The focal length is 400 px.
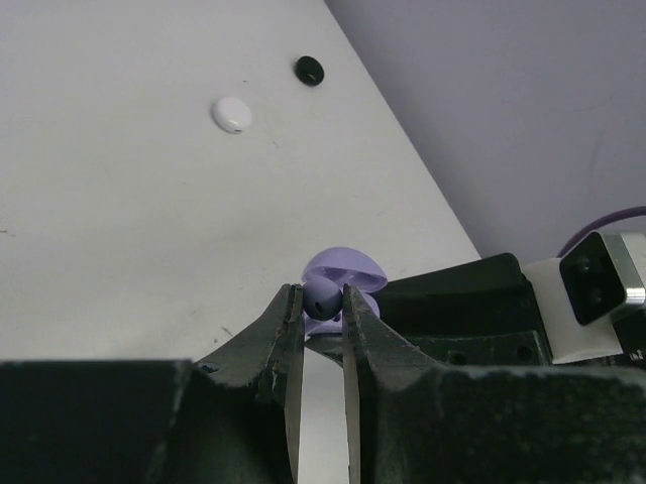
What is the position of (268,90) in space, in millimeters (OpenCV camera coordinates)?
(-79, -226, 572)

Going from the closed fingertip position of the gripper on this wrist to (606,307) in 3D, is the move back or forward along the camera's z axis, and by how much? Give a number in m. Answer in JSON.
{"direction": "forward", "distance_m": 0.047}

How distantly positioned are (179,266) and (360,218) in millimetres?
276

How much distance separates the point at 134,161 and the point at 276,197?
0.169m

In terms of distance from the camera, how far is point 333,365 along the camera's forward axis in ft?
1.553

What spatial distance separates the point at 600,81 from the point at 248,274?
1.810ft

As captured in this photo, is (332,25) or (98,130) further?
(332,25)

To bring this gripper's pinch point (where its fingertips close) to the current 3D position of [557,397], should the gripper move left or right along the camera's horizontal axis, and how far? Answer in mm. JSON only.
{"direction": "right", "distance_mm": 19}

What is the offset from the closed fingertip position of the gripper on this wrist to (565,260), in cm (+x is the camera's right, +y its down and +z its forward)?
(14.0, -1.0, 7.7)

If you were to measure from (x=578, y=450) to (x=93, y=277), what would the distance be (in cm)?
40.5

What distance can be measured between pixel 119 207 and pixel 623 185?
2.216 ft

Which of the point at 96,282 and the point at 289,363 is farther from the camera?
the point at 96,282

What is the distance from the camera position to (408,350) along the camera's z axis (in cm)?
8.6

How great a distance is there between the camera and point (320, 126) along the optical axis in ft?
1.988

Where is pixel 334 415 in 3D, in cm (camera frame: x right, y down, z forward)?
(1.3, 19.4, 45.0)

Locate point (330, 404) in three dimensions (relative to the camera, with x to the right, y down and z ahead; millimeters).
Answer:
(8, 182, 453)

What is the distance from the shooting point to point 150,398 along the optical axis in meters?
0.033

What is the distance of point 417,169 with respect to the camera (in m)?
0.710

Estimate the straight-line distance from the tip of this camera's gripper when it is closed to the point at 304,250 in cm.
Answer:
35.9

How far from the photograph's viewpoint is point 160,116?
1.501ft

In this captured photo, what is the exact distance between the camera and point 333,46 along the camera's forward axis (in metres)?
0.698

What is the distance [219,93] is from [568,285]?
18.20 inches

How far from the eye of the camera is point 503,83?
631mm

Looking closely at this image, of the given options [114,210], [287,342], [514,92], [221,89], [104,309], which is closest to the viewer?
[287,342]

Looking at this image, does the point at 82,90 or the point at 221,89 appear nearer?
the point at 82,90

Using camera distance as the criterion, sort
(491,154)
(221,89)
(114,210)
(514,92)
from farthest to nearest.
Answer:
(491,154)
(514,92)
(221,89)
(114,210)

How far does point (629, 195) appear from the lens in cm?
57.8
